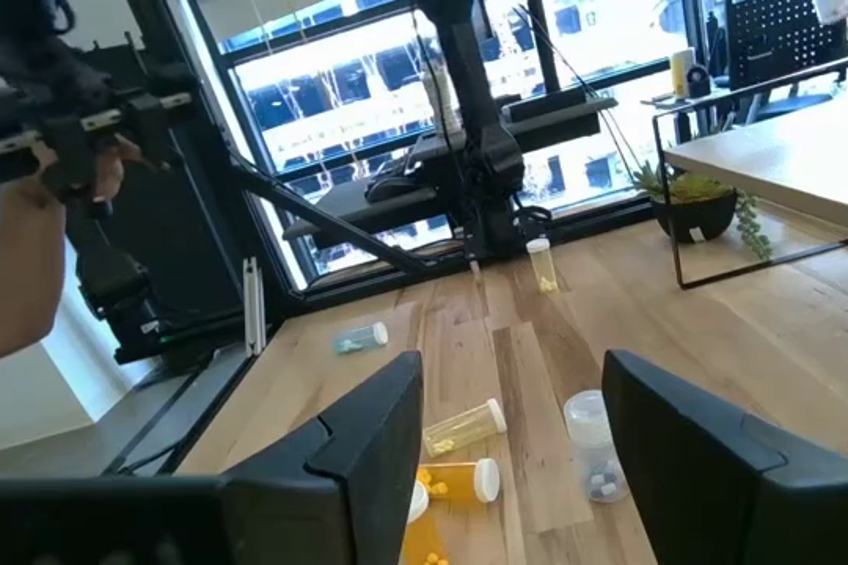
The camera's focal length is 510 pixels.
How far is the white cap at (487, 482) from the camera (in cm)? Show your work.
Physical span ≈ 2.7 cm
Edge pixels: (487, 459), (487, 503)
Span in the image = 503 - 459 = 44 px
Depth = focal length × physical span / span in the image = 510 × 2.7 / 44 = 31.3 cm
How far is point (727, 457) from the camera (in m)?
0.06
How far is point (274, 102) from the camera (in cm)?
312.9
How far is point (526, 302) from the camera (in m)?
0.60
